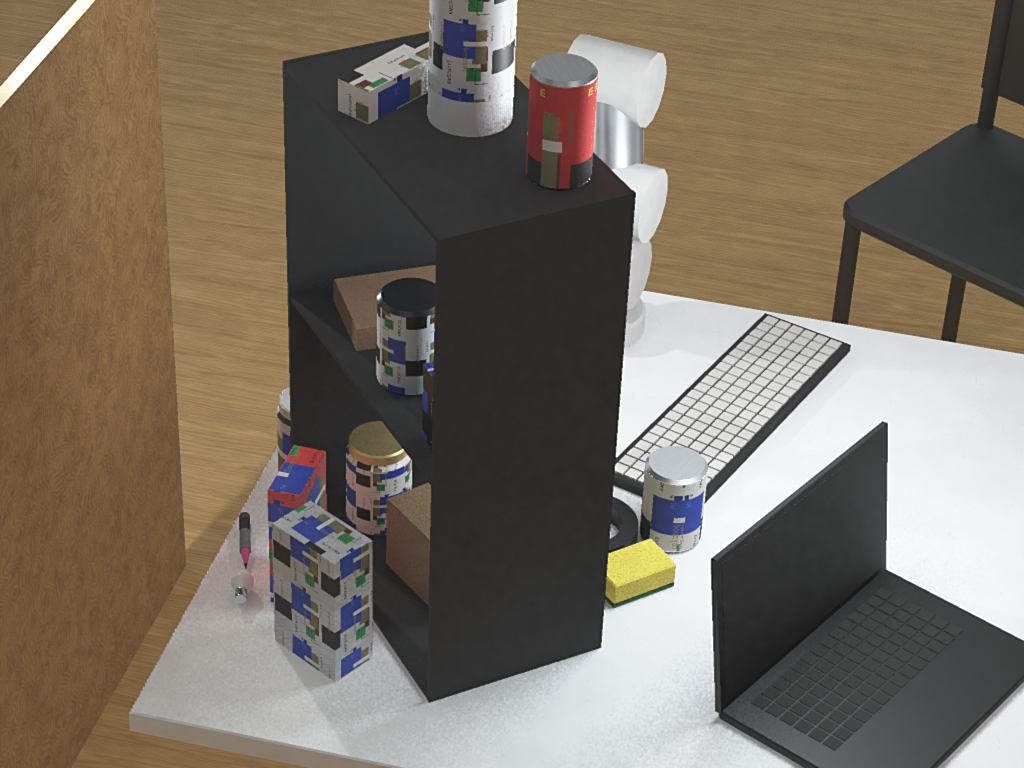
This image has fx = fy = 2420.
The range from the camera to the surface at column 279, row 439 is 2.9 meters.
The distance from the camera to the marker at column 244, row 536 minus the distance to the surface at column 494, row 394 comes out to 0.4 meters.
The camera is separated from the can at column 561, row 121 by 2.3 meters.
From the viewpoint of this photo, the surface at column 651, row 180 is 3.0 meters away.
The distance between the lens and the surface at column 401, row 461 is 2.8 meters.
